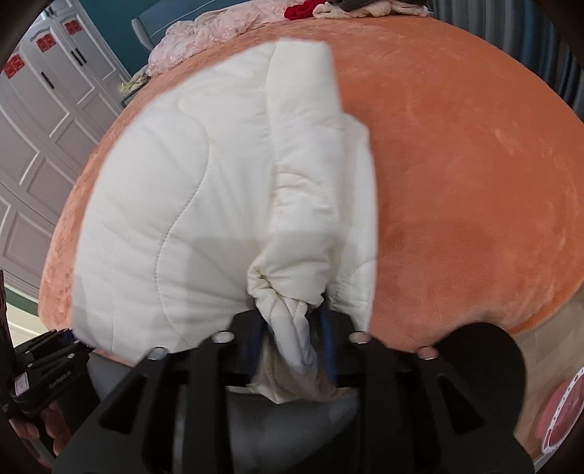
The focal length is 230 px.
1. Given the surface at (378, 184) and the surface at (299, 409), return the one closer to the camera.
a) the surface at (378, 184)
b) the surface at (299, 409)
b
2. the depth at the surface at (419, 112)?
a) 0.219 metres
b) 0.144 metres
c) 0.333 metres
a
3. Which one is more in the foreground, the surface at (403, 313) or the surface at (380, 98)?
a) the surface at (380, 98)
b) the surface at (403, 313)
b
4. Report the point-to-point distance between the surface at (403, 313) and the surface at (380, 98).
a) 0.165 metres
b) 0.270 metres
b
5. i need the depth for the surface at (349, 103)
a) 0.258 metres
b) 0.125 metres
a
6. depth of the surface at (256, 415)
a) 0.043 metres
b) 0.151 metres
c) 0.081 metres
b
